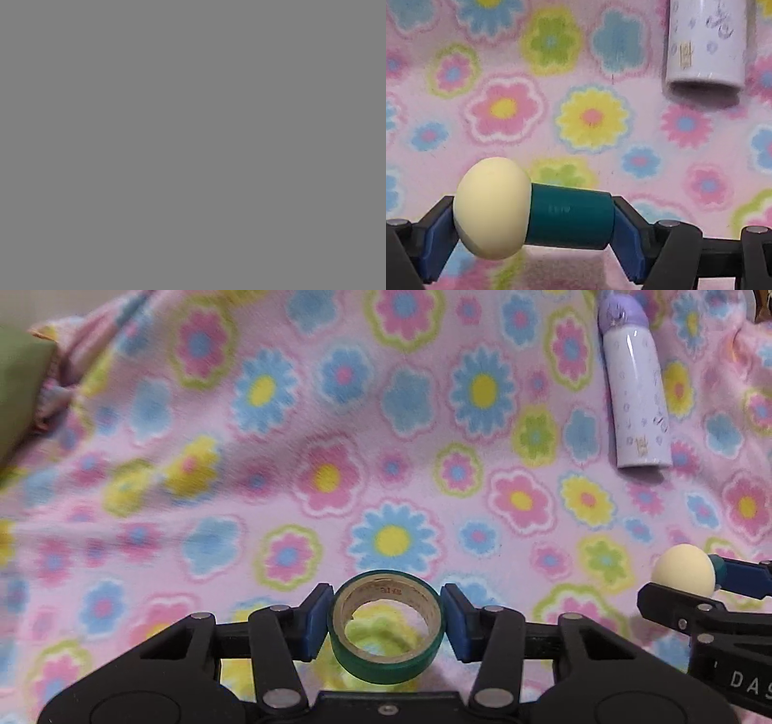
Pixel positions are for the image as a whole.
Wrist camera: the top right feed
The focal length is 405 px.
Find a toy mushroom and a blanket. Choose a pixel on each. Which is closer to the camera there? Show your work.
Toy mushroom: pixel (526, 214), depth ≈ 12.0 cm
Blanket: pixel (417, 20), depth ≈ 33.2 cm
Depths: 12.0 < 33.2
Answer: toy mushroom
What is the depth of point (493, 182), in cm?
12.0
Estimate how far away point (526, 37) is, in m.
0.33
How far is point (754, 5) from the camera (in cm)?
29.4
